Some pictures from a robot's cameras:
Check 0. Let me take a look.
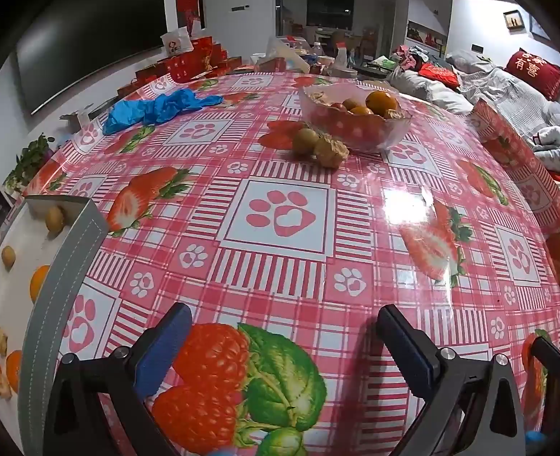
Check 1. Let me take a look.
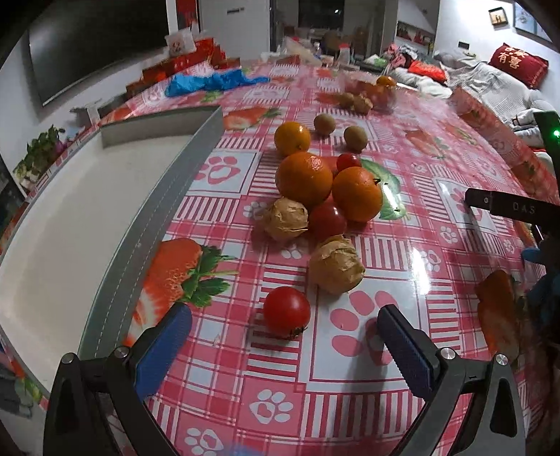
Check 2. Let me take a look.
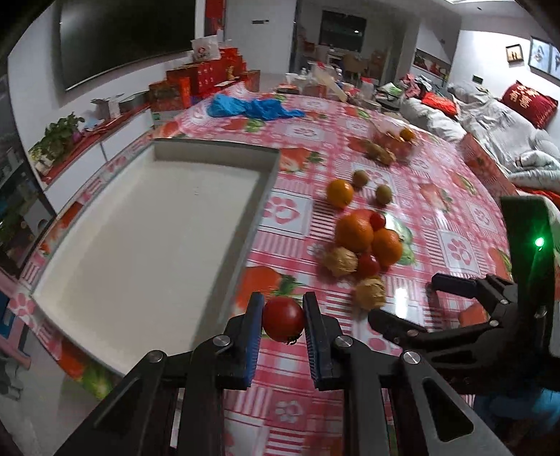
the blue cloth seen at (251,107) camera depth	48.2 centimetres
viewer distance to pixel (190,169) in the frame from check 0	19.6 centimetres
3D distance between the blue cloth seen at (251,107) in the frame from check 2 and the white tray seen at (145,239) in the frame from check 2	41.7 centimetres
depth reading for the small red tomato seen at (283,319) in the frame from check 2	10.2 centimetres
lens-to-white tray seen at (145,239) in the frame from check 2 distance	20.6 centimetres
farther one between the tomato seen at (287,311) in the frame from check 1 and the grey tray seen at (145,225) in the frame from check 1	The grey tray
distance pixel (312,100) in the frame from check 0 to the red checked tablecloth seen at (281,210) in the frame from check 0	12.0 centimetres
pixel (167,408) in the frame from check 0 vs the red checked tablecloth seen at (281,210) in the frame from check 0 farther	The red checked tablecloth seen at (281,210) in the frame from check 0
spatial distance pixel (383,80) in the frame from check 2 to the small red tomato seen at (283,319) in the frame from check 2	566.3 centimetres
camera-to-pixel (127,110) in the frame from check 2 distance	134.2 centimetres
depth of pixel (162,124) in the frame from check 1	23.3 centimetres
